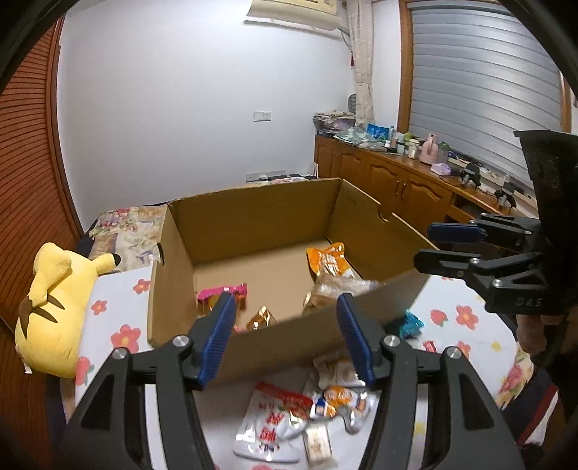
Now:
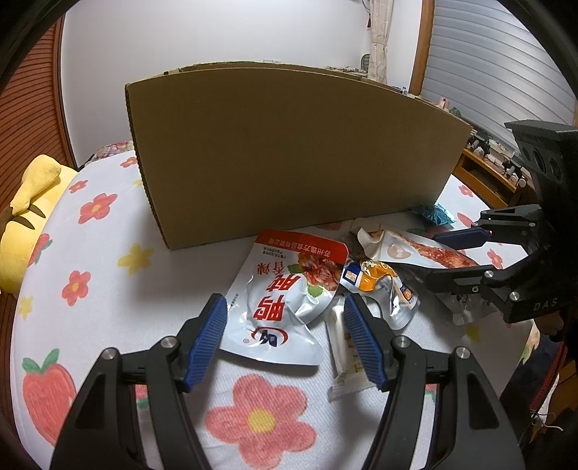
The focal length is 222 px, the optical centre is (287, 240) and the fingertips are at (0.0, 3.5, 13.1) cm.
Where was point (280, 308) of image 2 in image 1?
[274, 434]
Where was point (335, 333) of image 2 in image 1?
[307, 443]
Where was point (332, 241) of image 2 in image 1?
[303, 395]
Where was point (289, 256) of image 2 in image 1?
[278, 401]
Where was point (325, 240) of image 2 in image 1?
[298, 394]
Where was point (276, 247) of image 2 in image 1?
[269, 394]
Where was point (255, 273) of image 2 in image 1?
[257, 409]
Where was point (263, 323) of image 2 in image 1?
[265, 441]
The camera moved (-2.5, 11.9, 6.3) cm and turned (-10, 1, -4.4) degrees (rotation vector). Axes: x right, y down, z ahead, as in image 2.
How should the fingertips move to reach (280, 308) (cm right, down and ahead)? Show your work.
Same point in image 1: (274, 434)
Lens distortion: too large to triangulate
Depth ≈ 12.0 cm
Right of the camera = (x - centre x) · depth / focal length = (280 - 287) · 12.0 / 222 = -0.4 cm
Down from the camera = (y - centre y) · depth / focal length = (308 - 240) · 12.0 / 222 = 3.7 cm
From the fingertips = (right, down, depth) - fingertips = (-0.4, 3.7, 12.0) - (0.0, 3.5, 13.1) = (-0.4, 0.2, -1.1) cm
Would the fingertips close on that exact spot? yes
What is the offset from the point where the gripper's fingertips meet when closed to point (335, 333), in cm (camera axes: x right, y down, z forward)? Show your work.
Same point in image 1: (307, 443)
Lens distortion: too large to triangulate
Depth ≈ 11.5 cm
Right of the camera ≈ 2.7 cm
Down from the camera ≈ 5.3 cm
From the fingertips = (right, down, depth) - fingertips = (2.7, 5.3, 11.5) - (0.0, 3.5, 13.1) = (2.7, 1.8, -1.6) cm
Would the fingertips close on that exact spot? maybe
